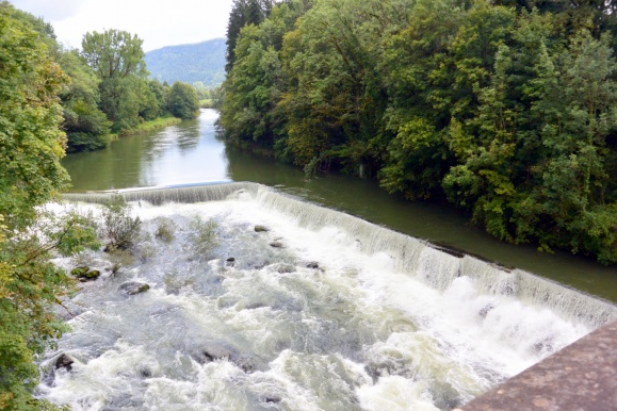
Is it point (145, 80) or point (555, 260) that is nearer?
point (555, 260)

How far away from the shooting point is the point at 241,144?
37.1 metres

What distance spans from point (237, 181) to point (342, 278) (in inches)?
503

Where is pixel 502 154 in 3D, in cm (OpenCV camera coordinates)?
(579, -151, 1401)

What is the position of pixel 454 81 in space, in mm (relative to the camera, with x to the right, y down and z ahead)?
(5190, -4414, 16661)

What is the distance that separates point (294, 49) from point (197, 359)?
2252 centimetres

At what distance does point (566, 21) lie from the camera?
14487 millimetres

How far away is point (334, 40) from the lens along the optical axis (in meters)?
23.0

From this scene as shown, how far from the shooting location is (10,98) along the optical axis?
24.1 feet

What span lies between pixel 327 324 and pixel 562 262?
262 inches

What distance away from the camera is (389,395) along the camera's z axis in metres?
8.88

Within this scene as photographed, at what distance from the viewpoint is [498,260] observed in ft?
42.7

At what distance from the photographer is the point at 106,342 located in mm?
10847

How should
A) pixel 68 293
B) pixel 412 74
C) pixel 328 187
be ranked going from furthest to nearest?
1. pixel 328 187
2. pixel 412 74
3. pixel 68 293

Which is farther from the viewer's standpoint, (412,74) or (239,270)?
(412,74)

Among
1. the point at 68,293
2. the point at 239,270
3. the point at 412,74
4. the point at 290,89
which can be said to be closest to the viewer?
the point at 68,293

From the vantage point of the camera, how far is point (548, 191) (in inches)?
514

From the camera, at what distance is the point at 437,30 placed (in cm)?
1718

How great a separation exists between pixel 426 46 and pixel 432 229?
695 centimetres

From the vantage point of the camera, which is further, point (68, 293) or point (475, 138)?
point (475, 138)

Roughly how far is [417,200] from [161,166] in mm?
17177

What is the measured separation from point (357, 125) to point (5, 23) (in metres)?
18.9

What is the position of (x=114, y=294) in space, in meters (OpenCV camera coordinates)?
(-5.52, 2.53, 13.29)
